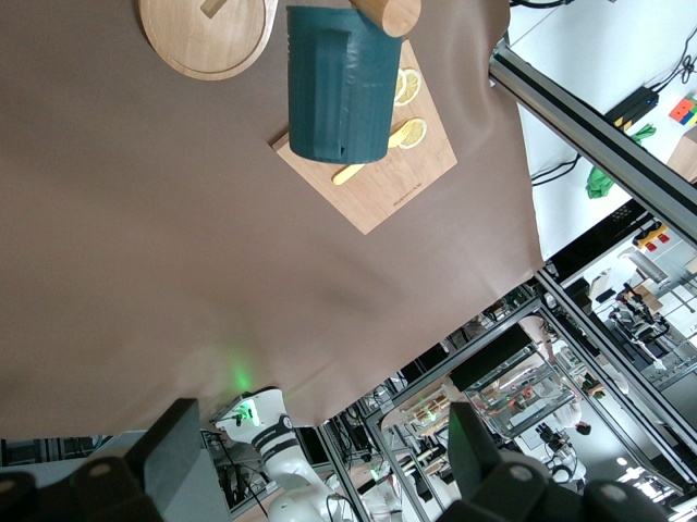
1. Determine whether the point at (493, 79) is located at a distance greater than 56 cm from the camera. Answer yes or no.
yes
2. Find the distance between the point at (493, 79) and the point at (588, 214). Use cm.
102.7 cm
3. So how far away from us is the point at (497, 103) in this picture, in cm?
78.4 cm
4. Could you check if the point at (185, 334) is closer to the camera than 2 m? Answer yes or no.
yes
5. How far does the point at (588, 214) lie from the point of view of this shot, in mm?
1523 mm
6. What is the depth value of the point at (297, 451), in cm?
120.1 cm
